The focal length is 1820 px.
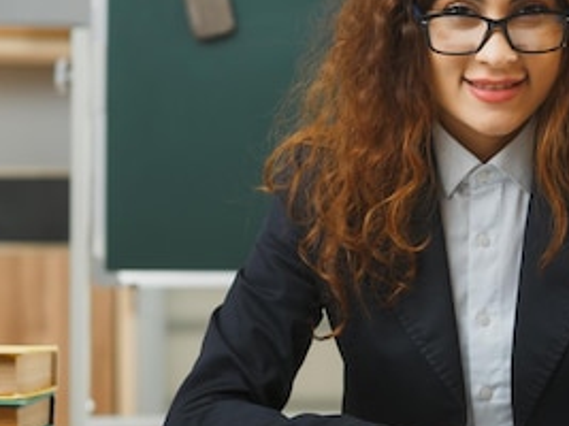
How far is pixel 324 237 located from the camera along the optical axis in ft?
7.40

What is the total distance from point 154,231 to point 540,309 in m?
1.44

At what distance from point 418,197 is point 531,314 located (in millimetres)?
204

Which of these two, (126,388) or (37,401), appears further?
(126,388)

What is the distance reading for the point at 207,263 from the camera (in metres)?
3.51

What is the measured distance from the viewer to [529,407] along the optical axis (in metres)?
2.21

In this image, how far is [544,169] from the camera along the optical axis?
2.22 metres

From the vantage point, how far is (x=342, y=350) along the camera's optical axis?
2290mm

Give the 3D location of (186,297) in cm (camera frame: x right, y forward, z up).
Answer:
(-22, 410, -19)

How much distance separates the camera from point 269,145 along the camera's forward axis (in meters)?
3.48

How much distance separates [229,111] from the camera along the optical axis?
3499 millimetres

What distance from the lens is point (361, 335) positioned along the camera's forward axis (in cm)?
225

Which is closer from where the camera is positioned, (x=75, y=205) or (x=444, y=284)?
(x=444, y=284)

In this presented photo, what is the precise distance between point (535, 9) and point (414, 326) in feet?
1.35

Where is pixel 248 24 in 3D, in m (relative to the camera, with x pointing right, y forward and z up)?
(-0.07, 3.49, 0.36)

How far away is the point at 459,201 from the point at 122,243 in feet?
4.46

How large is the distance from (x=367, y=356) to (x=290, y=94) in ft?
4.04

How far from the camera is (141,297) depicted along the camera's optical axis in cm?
397

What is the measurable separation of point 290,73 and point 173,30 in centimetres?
24

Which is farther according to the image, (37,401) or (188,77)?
(188,77)

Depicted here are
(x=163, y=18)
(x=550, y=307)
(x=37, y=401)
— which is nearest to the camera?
(x=37, y=401)

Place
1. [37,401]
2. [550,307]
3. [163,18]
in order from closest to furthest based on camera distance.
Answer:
[37,401] → [550,307] → [163,18]

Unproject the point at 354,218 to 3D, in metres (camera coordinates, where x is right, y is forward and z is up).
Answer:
(0.09, 2.24, -0.01)
